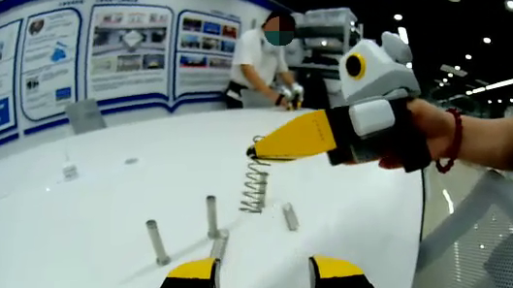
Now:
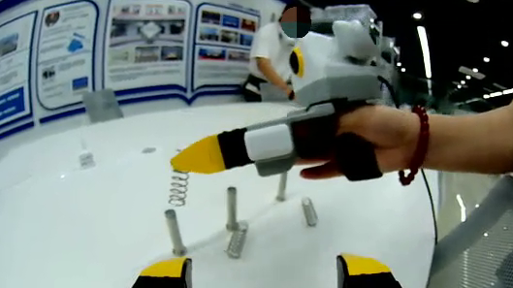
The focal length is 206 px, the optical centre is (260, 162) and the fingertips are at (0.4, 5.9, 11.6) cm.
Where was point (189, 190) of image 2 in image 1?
[169, 200]
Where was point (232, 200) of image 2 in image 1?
[212, 208]
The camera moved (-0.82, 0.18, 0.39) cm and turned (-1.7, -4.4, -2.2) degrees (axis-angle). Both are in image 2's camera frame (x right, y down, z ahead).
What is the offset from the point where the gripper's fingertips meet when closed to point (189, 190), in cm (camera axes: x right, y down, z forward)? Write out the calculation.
In image 1: (169, 200)
Lens distortion: small
Corrected for the turn = (169, 200) rotated by (1.7, 4.4, 2.2) degrees = (186, 190)
Shift in x = 186 − 189 = -3 px, too small to triangulate
Depth by eye ≈ 32.9 cm
Right of the camera ≈ -11.8 cm
Down from the camera ≈ 4.8 cm
From the fingertips = (right, down, depth) − fingertips = (-11.8, 4.8, 32.9) − (0.4, 5.9, 11.6) = (-12.2, -1.1, 21.3) cm
Would the fingertips close on that exact spot? no
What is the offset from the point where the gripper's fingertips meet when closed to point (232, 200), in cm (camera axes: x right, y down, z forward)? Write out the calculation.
In image 1: (212, 208)
Lens distortion: small
Corrected for the turn = (212, 208) rotated by (1.7, 4.4, 2.2) degrees = (227, 199)
Shift in x = 227 − 232 = -5 px, too small to triangulate
Depth by eye ≈ 23.6 cm
Right of the camera ≈ -3.3 cm
Down from the camera ≈ 4.5 cm
From the fingertips = (right, down, depth) − fingertips = (-3.3, 4.5, 23.6) − (0.4, 5.9, 11.6) = (-3.7, -1.4, 12.0) cm
Would the fingertips close on that exact spot? no
